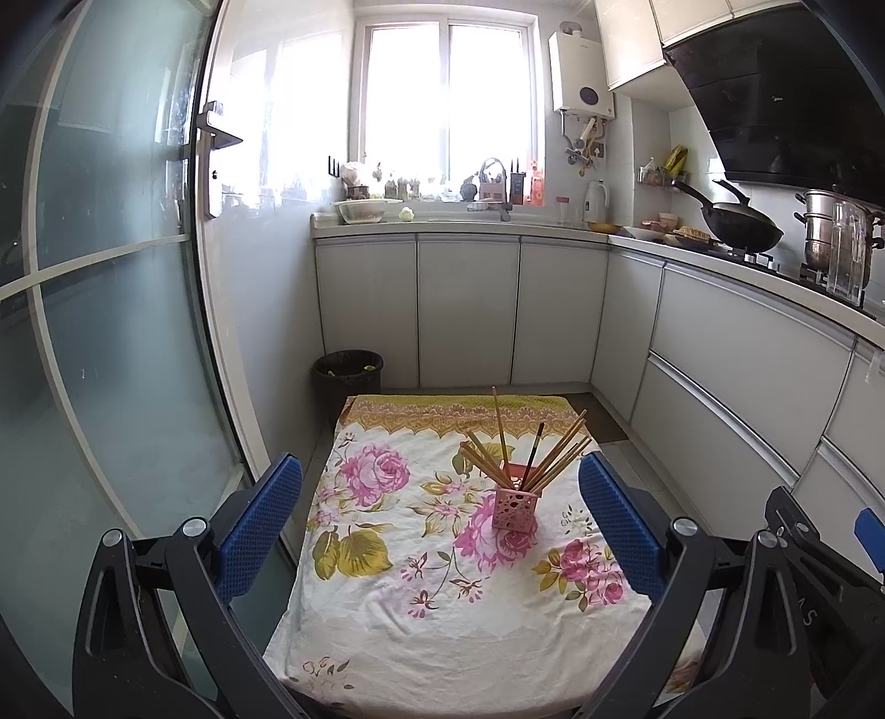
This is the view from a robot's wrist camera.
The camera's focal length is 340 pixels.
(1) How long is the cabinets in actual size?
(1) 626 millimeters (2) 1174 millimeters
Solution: 1
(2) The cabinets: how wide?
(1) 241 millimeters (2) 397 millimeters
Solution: 2
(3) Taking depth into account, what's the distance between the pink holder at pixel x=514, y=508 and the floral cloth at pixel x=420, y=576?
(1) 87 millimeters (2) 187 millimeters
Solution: 2
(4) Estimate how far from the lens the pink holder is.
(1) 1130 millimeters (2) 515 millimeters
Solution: 2
